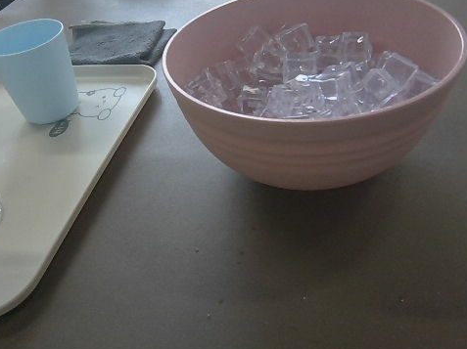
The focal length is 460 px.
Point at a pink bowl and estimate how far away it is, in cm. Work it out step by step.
Location: (297, 154)
Opposite edges: (169, 87), (450, 87)
Apparent size = 450 - 169 = 281 px
Actual size ≈ 15.0 cm
Distance from the camera = focal length * actual size / apparent size = 460 * 15.0 / 281 = 24.6 cm
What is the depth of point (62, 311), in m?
0.267
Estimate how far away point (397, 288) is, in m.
0.248
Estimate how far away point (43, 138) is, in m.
0.397
